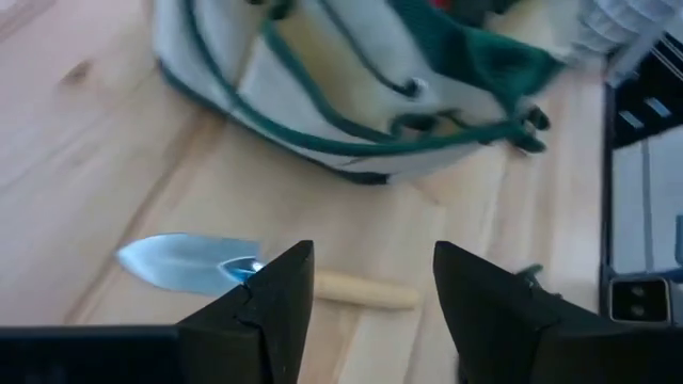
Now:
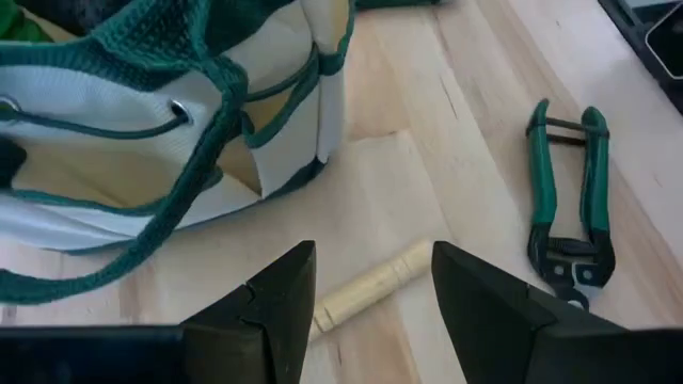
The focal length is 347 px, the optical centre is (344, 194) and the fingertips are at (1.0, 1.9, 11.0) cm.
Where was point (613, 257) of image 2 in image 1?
out of view
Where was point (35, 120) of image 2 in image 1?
[327, 9]
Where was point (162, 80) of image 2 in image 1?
[448, 72]
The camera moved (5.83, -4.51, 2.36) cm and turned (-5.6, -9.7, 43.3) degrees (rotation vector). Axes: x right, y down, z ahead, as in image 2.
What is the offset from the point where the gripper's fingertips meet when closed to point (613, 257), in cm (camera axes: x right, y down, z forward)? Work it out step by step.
Same point in image 1: out of view, so can't triangulate
Estimated depth ≈ 20.0 cm
Right of the camera ≈ 15.7 cm
Down from the camera ≈ 3.7 cm
From the fingertips = (right, down, depth) − fingertips = (15.7, 3.7, 20.0) − (1.0, 1.9, 11.0) = (14.7, 1.8, 9.0) cm
Would the fingertips close on that exact spot? no
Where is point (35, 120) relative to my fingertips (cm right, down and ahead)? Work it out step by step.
Same point in image 1: (327, 9)
Lens distortion: small
With the camera's turn undone = (327, 9) rotated by (5.6, 9.7, -43.3) degrees = (243, 16)
Shift in x = 243 − 35 = 208 px
Pixels from centre = 243 − 344 = -101 px
Depth = (focal length × move right − pixels from centre × move ahead) ÷ shift = (347 × 5.83 − (-101) × 2.36) ÷ 208 = (2023.01 − (-238.36)) ÷ 208 = 2261.37 ÷ 208 = 10.9 cm
Right of the camera = (x − centre x) × depth ÷ focal length = (35 − 344) × 10.9 ÷ 347 = -9.7 cm
Down from the camera = (y − centre y) × depth ÷ focal length = (120 − 194) × 10.9 ÷ 347 = -2.3 cm
From the fingertips = (right, down, depth) − fingertips = (-9.7, -2.3, 10.9) − (1.0, 1.9, 11.0) = (-10.7, -4.2, -0.1) cm
Would the fingertips close on that exact spot? no
